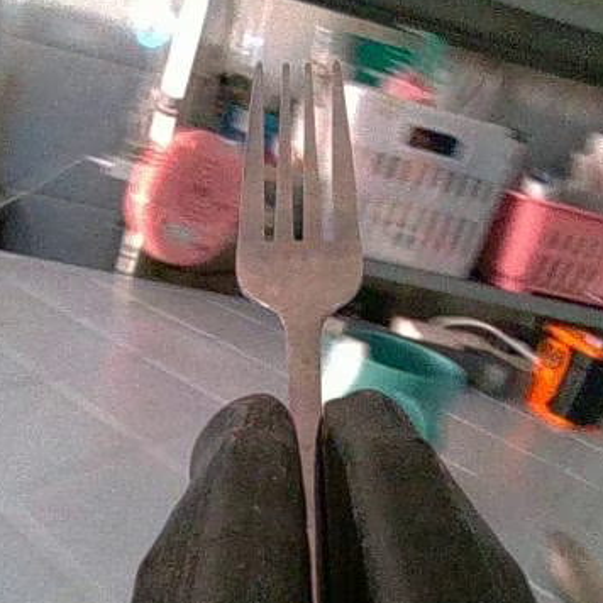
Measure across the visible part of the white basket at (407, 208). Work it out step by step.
Physical span ≈ 18.5 cm
Opposite edges: (392, 262), (436, 110)
Span in pixels = √((436 − 392)² + (262 − 110)²) = 158 px
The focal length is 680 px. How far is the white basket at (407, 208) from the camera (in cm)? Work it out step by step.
Depth = focal length × physical span ÷ span in pixels = 680 × 18.5 ÷ 158 = 79.6 cm
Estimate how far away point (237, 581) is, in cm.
6.1
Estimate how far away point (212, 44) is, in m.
0.803
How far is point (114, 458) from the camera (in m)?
0.401
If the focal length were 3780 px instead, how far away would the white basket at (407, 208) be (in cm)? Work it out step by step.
Depth = focal length × physical span ÷ span in pixels = 3780 × 18.5 ÷ 158 = 442.6 cm
